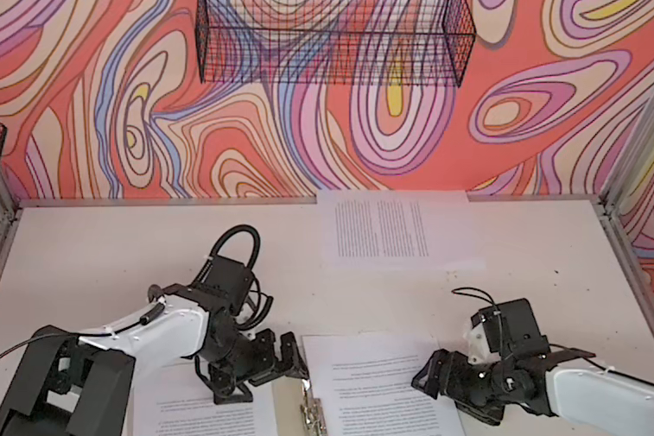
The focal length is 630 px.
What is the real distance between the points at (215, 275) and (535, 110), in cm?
69.7
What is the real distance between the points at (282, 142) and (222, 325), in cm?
53.7
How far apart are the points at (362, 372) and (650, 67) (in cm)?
71.3
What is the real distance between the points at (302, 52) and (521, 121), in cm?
42.5
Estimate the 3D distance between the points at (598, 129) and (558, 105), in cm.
10.6
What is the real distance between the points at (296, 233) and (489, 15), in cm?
50.7
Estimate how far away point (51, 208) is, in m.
1.262
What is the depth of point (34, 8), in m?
0.973
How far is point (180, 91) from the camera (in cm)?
110.1
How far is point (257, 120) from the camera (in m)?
1.146
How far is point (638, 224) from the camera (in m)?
1.222
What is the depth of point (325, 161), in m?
1.217
